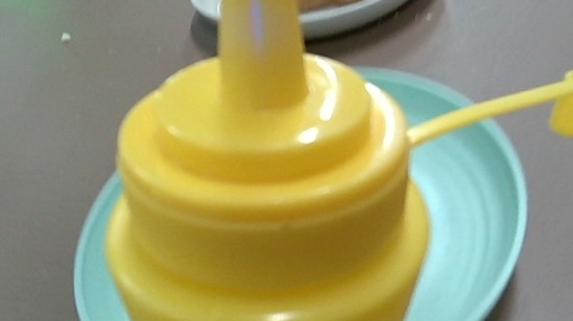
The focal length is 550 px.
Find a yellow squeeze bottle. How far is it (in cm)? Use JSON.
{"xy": [268, 237], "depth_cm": 5.4}
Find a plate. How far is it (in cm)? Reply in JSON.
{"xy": [467, 173], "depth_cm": 25.5}
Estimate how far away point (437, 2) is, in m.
0.39
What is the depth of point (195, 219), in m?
0.05
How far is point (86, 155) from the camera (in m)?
0.34
